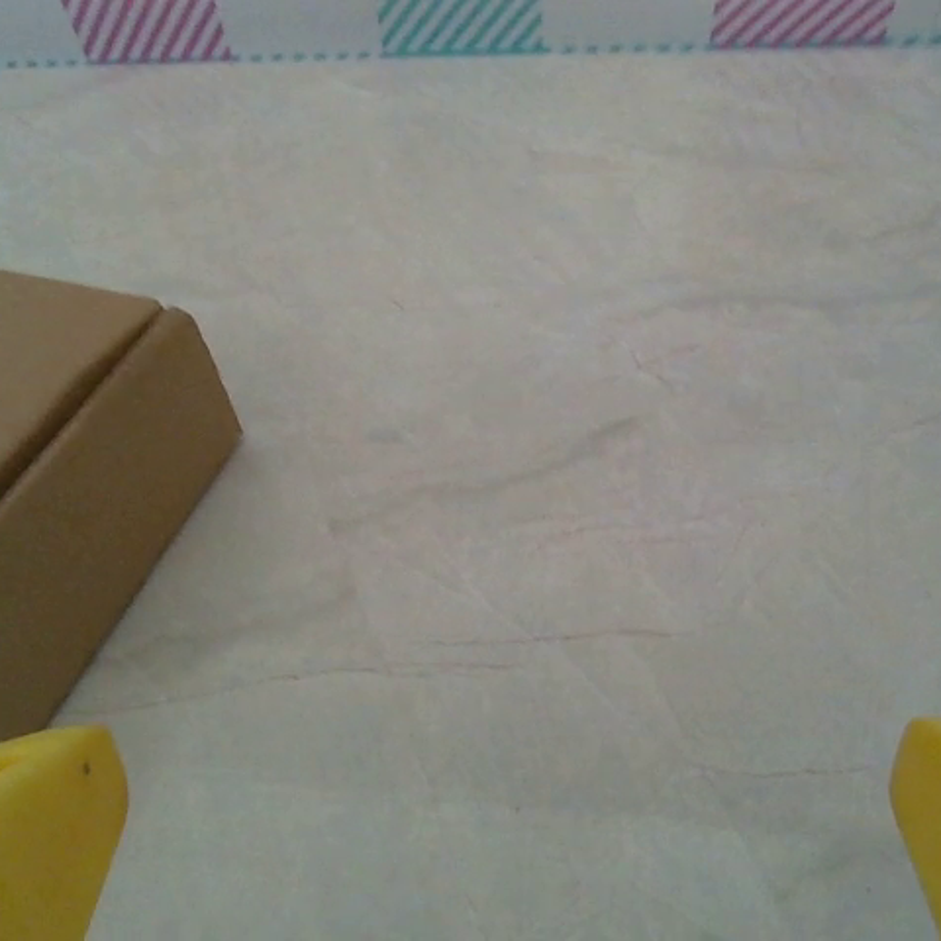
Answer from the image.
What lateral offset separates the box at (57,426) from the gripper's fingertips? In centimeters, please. 10.1 centimeters left
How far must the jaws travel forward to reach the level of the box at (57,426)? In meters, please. 0.092 meters
